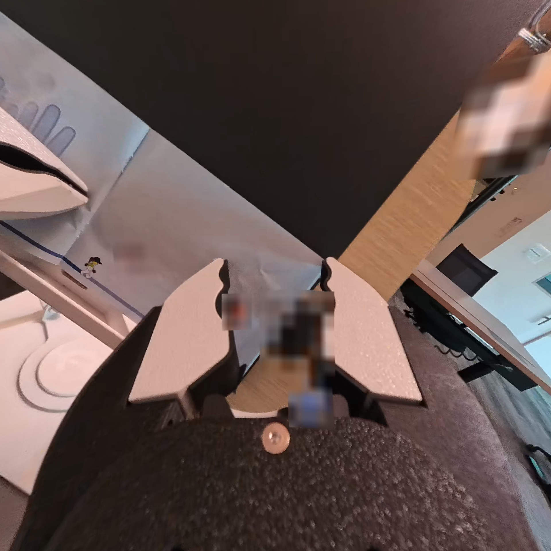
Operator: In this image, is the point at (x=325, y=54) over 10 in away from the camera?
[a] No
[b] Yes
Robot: [a]
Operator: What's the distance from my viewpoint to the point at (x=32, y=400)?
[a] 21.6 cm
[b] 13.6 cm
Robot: [a]
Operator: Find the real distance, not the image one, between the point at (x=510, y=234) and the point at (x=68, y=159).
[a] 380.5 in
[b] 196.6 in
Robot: [b]
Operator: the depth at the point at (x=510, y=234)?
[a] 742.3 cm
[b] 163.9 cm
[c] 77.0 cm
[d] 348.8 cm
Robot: [d]
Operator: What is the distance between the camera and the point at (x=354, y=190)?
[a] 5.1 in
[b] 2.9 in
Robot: [a]
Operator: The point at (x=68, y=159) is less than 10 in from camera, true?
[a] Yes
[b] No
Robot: [a]
